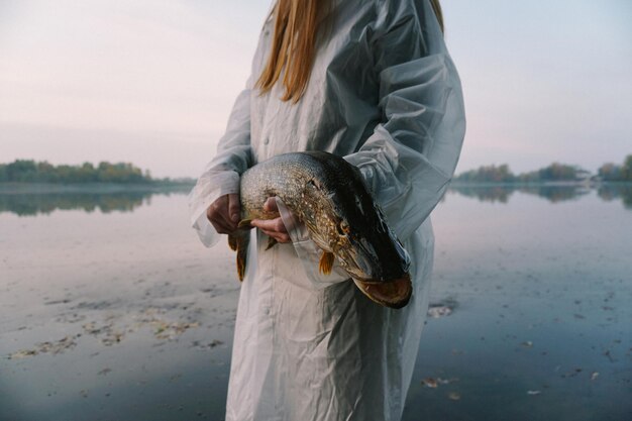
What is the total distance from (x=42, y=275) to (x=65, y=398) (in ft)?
20.6

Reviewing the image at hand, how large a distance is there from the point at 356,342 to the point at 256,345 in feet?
1.79

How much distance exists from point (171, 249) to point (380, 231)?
1179 cm

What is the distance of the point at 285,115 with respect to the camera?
1.84 m

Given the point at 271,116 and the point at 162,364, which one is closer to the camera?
the point at 271,116

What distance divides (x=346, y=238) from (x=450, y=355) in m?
4.22

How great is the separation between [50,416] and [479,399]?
403 centimetres

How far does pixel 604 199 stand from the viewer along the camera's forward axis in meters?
35.1

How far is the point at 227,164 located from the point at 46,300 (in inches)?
280

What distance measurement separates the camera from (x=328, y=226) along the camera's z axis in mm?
1370

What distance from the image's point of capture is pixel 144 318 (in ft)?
20.6

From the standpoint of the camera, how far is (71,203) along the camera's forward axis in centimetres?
3166

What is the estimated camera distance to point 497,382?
14.2 ft

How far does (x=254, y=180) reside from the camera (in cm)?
187

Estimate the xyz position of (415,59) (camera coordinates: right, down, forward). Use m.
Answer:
(0.39, -0.60, 1.65)

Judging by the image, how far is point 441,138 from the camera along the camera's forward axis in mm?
1595

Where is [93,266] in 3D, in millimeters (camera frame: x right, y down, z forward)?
(-5334, 1331, 10031)

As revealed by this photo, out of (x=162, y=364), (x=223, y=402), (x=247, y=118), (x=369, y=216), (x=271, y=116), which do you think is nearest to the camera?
(x=369, y=216)

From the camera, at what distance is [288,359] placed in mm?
1840

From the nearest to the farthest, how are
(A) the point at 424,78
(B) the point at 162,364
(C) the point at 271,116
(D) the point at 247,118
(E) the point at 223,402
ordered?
1. (A) the point at 424,78
2. (C) the point at 271,116
3. (D) the point at 247,118
4. (E) the point at 223,402
5. (B) the point at 162,364

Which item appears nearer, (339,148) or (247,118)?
(339,148)

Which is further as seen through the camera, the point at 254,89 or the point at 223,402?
the point at 223,402

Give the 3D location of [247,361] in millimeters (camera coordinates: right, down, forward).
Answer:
(-327, 727, 2010)
